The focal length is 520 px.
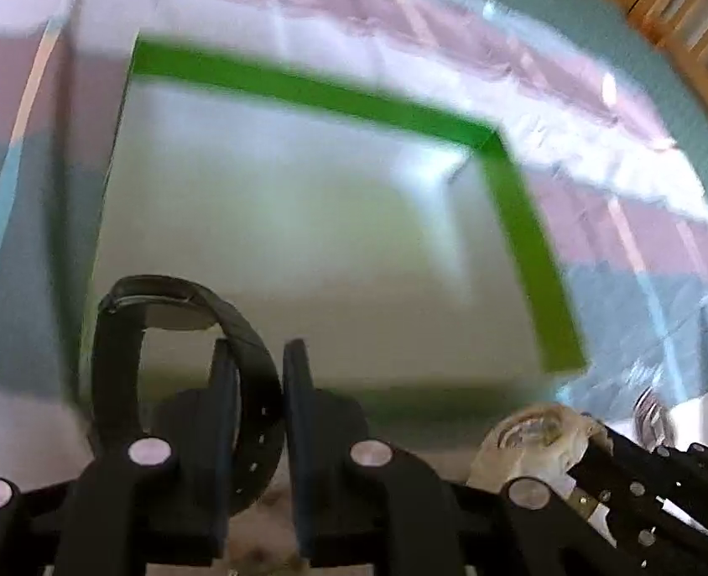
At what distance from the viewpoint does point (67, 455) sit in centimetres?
20.6

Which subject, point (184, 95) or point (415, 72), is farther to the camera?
point (415, 72)

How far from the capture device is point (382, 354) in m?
0.32

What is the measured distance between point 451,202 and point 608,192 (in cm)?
29.0

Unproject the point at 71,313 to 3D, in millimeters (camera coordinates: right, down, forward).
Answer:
(-145, 16, 239)

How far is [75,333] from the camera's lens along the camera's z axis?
0.24m

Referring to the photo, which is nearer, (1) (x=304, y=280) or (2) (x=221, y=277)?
(2) (x=221, y=277)

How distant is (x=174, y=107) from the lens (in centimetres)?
31.1

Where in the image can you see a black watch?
(156, 320)

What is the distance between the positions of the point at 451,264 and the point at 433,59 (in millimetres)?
294

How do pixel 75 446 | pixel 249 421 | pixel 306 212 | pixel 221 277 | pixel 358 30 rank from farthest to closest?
pixel 358 30, pixel 306 212, pixel 221 277, pixel 75 446, pixel 249 421

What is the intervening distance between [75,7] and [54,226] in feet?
0.73

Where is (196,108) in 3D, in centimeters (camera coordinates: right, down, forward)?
(-10.2, -11.9, 31.6)

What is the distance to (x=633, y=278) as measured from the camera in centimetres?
51.1

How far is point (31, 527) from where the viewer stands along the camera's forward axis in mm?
62

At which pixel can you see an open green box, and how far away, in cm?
(315, 93), 32.6 cm

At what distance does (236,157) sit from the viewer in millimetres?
340

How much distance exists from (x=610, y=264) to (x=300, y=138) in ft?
1.15

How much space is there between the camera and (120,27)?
355 millimetres

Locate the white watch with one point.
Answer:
(533, 437)
